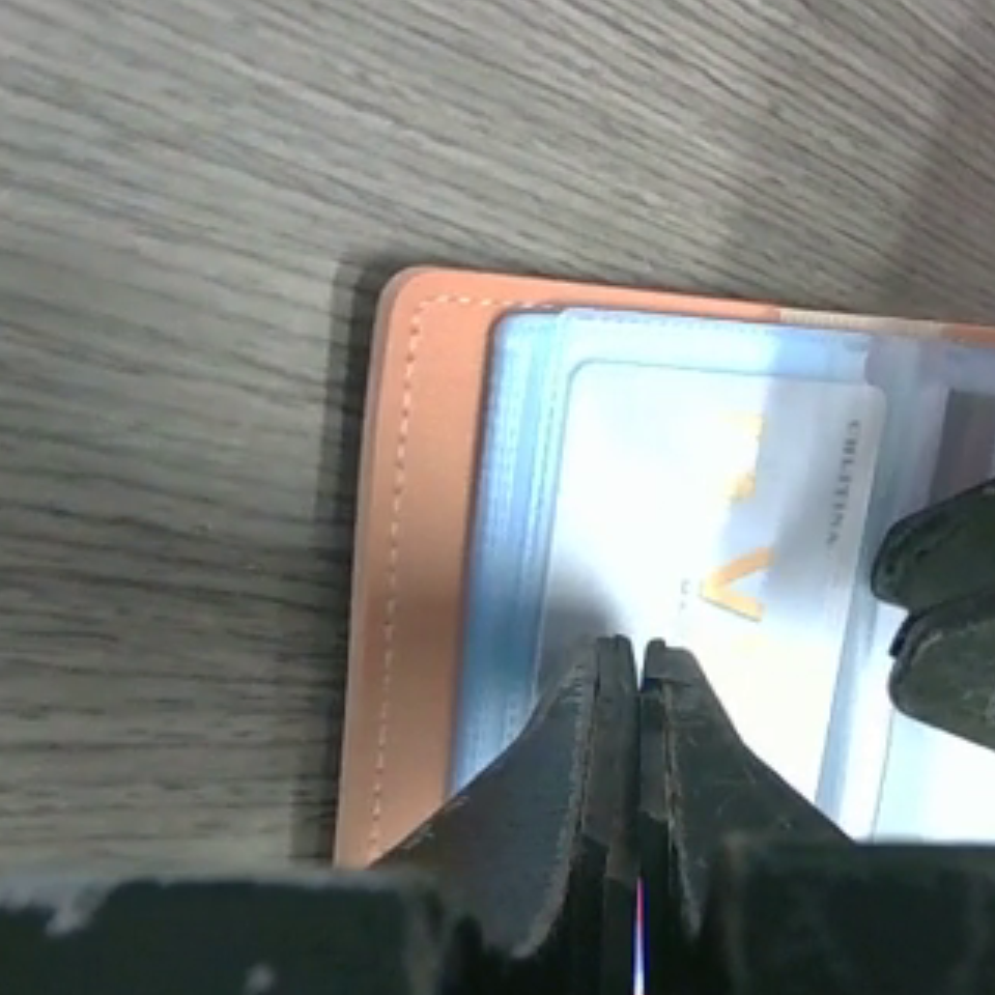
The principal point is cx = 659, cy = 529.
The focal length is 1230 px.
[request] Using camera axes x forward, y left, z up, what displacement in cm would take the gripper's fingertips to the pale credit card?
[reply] (1.3, -1.1, 2.3)
